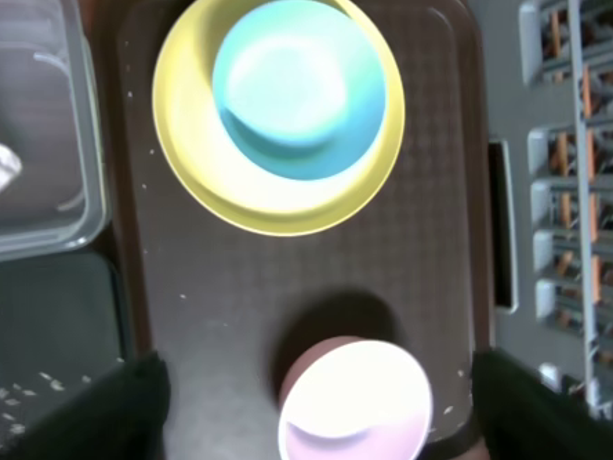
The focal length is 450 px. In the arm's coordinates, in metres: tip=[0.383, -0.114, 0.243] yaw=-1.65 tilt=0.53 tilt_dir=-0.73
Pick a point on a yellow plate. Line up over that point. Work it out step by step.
Yellow plate: pixel (274, 205)
Spot straight below the gripper: (200, 245)
Offset right in the picture ≈ 0.053 m
Offset up in the picture ≈ 0.030 m
Picture right, in the arm's axes = (cos(yaw), sin(yaw)) = (cos(-1.65), sin(-1.65)) = (-0.079, -0.997)
Picture up, in the arm's axes = (-sin(yaw), cos(yaw)) = (0.997, -0.079)
Move = offset right · picture right + offset up · picture up = 0.053 · (-0.079, -0.997) + 0.030 · (0.997, -0.079) = (0.026, -0.055) m
Target = tip + move = (0.383, -0.114) + (0.026, -0.055) = (0.409, -0.169) m
Length of the move = √(0.026² + (-0.055)²) = 0.061 m
Lined up before moving (within 0.02 m)? 0.061 ≥ 0.02, so no
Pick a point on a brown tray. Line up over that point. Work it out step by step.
Brown tray: pixel (243, 294)
Spot straight below the gripper: (200, 245)
Offset right in the picture ≈ 0.031 m
Offset up in the picture ≈ -0.038 m
Picture right, in the arm's axes = (cos(yaw), sin(yaw)) = (cos(-1.65), sin(-1.65)) = (-0.079, -0.997)
Picture up, in the arm's axes = (-sin(yaw), cos(yaw)) = (0.997, -0.079)
Move = offset right · picture right + offset up · picture up = 0.031 · (-0.079, -0.997) + (-0.038) · (0.997, -0.079) = (-0.040, -0.028) m
Target = tip + move = (0.383, -0.114) + (-0.040, -0.028) = (0.343, -0.142) m
Length of the move = √((-0.040)² + (-0.028)²) = 0.049 m
Lined up before moving (within 0.02 m)? 0.049 ≥ 0.02, so no
